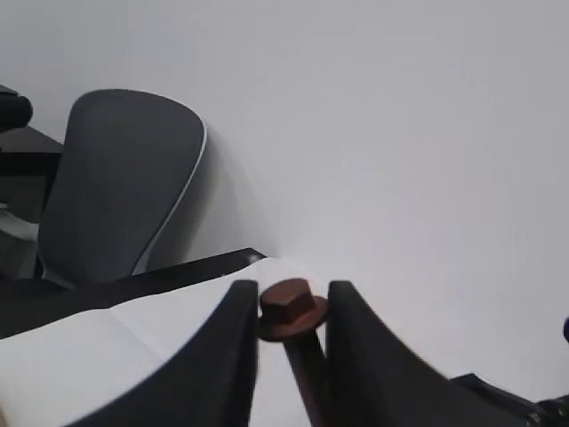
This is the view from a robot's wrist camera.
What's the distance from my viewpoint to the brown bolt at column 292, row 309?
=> 11 cm
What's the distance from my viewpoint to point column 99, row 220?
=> 104 cm
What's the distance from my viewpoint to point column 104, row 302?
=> 63 cm
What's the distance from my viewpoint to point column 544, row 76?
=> 61 cm
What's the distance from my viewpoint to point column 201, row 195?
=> 104 cm
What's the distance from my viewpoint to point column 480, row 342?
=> 69 cm
